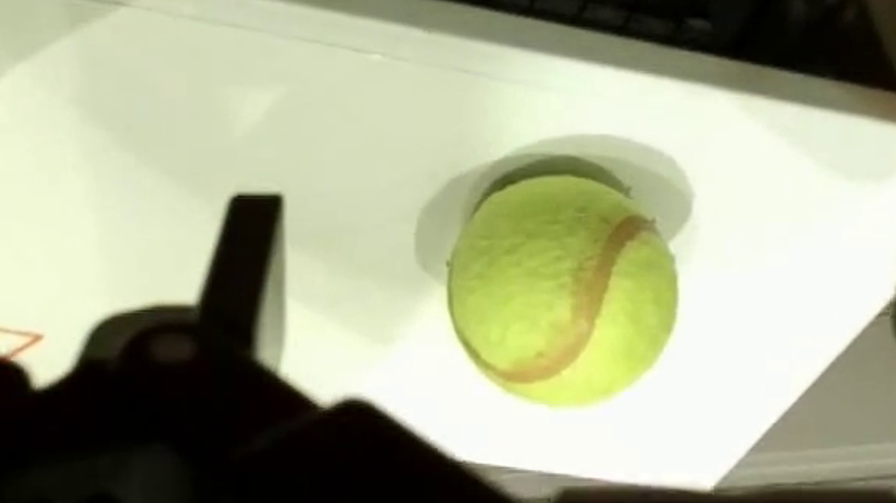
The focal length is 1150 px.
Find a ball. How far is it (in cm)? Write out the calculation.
Pixel: (562, 295)
Endpoints: (450, 253), (672, 327)
Size in the image = sqrt((672 - 450)**2 + (327 - 253)**2) = 234 px
Actual size ~ 6.3 cm
Depth = focal length * actual size / size in the image = 1150 * 6.3 / 234 = 31.0 cm
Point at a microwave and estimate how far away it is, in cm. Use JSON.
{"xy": [33, 127], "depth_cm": 31.9}
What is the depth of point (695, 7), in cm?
50.6
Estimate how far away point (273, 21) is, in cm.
29.6
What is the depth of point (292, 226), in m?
0.35
